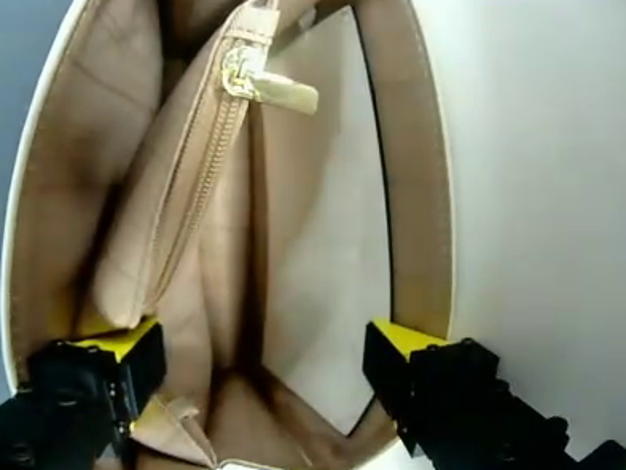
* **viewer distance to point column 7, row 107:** 9.9cm.
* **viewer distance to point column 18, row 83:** 10.0cm.
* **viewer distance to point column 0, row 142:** 10.0cm.
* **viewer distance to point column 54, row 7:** 10.1cm.
